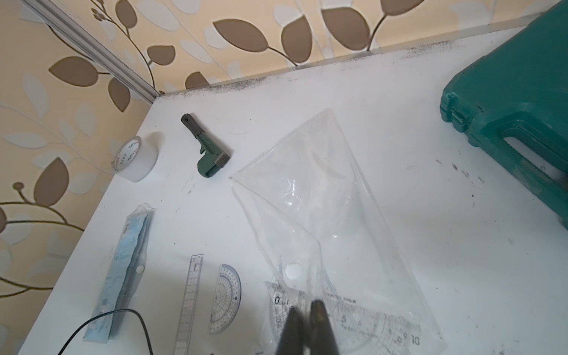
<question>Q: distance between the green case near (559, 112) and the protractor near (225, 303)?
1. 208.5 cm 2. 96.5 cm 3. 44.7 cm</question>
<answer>3</answer>
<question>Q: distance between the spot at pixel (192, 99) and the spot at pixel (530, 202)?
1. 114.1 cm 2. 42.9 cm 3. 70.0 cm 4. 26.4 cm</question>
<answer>3</answer>
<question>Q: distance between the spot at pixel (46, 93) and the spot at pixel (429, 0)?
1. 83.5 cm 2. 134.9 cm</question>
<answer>1</answer>
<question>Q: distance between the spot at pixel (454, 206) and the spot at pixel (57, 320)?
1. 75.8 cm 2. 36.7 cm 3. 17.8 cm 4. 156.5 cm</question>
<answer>1</answer>
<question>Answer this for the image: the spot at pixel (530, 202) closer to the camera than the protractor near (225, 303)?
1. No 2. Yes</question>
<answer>2</answer>
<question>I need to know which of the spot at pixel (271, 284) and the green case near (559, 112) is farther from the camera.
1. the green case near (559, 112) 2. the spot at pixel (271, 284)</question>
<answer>2</answer>
